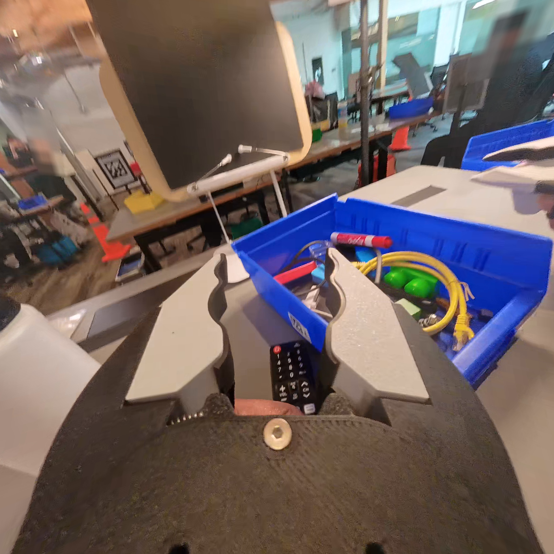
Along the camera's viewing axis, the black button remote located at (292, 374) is 249 millimeters out.
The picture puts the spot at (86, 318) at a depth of 463 millimeters.
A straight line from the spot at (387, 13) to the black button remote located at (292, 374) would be 7026 millimeters long.
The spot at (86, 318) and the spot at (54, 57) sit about 6938 millimeters from each other.
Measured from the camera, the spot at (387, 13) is 4486 millimeters away.
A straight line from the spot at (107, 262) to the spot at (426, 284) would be 3619 millimeters long.
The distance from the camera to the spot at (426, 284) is 294 millimeters.
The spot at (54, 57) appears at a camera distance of 4403 millimeters.
